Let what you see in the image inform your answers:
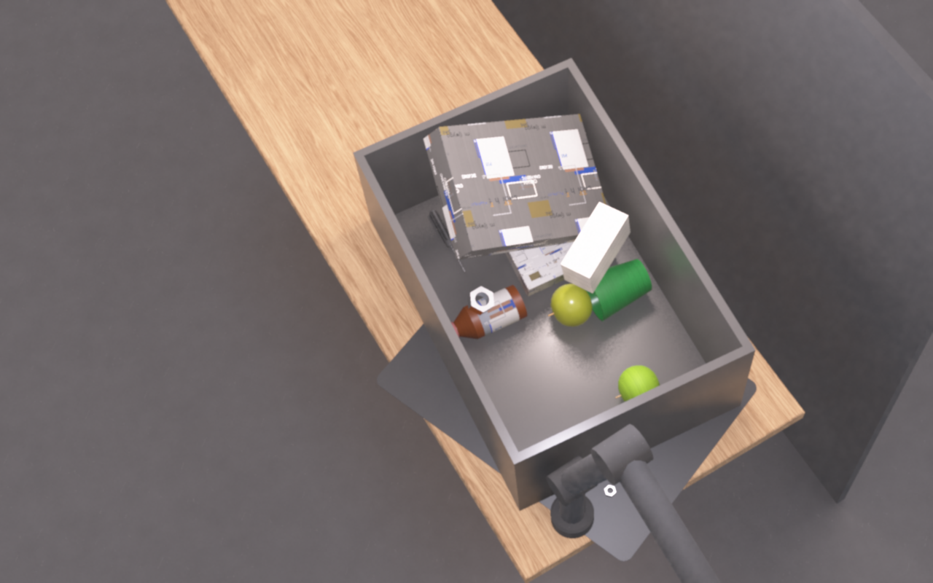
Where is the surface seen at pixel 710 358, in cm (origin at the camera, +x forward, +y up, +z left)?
(231.0, -11.0, -39.6)

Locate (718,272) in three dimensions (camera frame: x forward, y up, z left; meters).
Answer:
(2.985, 0.039, -0.529)

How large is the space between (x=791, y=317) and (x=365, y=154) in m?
0.937

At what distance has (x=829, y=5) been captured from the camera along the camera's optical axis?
6.636 feet

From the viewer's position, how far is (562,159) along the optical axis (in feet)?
7.721

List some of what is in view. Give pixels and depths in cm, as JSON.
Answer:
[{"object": "screwdriver", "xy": [442, 231], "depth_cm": 247.6}, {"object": "block", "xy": [595, 247], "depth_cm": 227.6}]

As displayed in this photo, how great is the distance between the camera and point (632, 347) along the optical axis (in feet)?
7.771

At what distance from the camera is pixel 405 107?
2620 millimetres

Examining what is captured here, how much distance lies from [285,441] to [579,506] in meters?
1.198

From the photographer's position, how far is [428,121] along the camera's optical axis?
2.338 metres

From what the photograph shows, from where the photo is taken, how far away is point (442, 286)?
2.445m

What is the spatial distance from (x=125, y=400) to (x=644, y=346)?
141.1 cm

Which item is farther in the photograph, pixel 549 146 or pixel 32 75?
pixel 32 75

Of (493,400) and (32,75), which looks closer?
(493,400)

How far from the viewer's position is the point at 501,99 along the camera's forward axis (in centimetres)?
235.9

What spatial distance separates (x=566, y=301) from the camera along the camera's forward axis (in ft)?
7.671

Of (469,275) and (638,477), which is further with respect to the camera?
(469,275)

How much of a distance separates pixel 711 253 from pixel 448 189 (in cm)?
90.4
